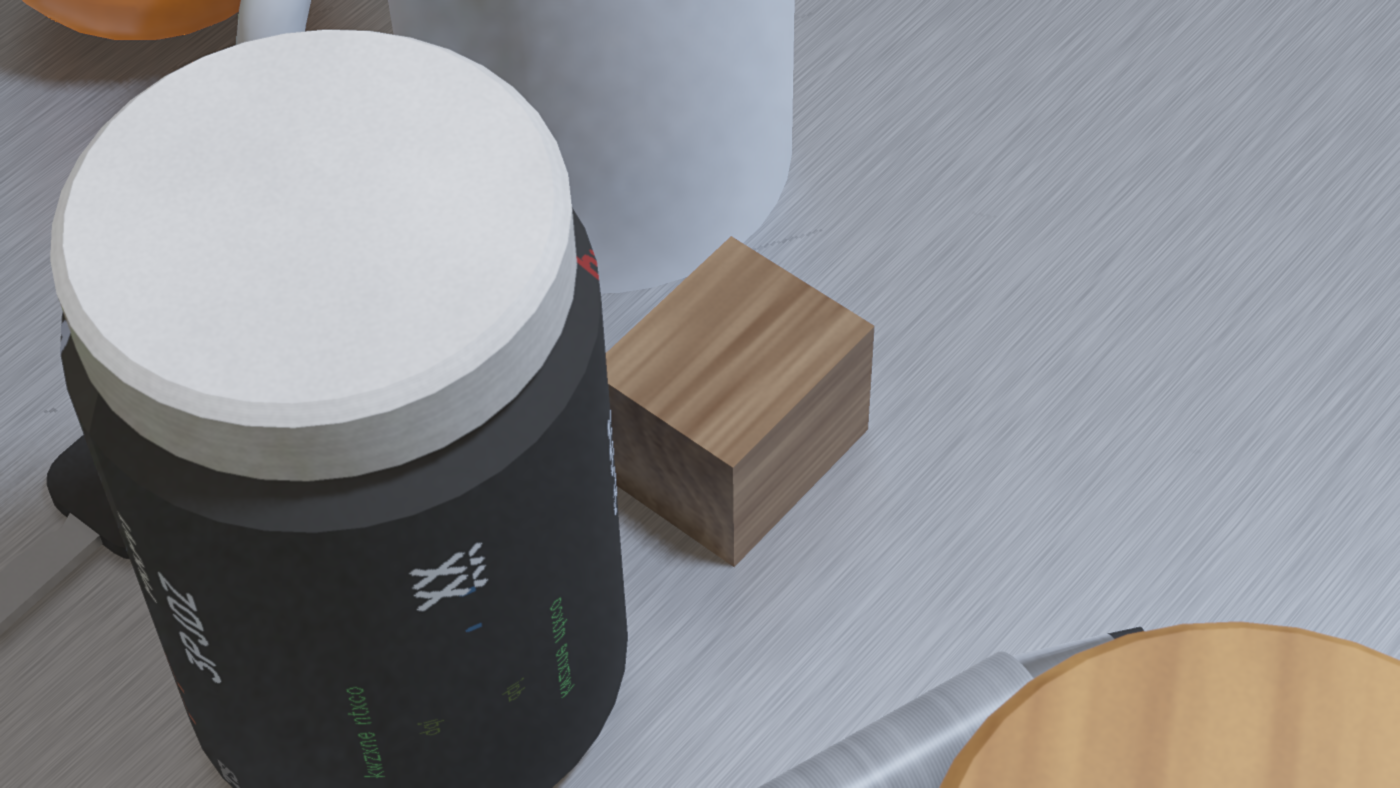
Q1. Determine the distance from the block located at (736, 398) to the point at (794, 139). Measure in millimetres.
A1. distance from the block located at (736, 398) to the point at (794, 139) is roughly 86 mm

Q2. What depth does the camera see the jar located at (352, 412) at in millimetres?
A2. From the look of it, the jar located at (352, 412) is 292 mm from the camera.

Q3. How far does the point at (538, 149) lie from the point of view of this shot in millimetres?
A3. From the look of it, the point at (538, 149) is 314 mm from the camera.

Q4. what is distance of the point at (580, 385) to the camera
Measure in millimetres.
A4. The point at (580, 385) has a depth from the camera of 318 mm.

